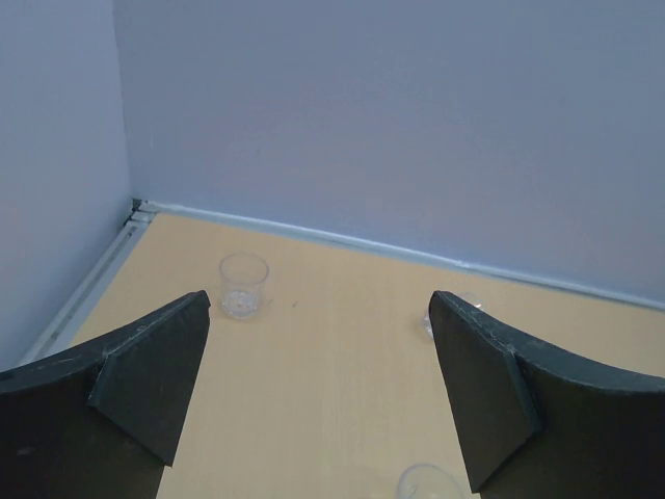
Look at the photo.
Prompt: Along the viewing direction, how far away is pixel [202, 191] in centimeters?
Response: About 71.0 centimeters.

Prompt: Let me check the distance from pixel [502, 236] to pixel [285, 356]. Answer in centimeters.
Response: About 46.9 centimeters.

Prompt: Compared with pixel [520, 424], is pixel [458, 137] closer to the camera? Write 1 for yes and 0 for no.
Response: 0

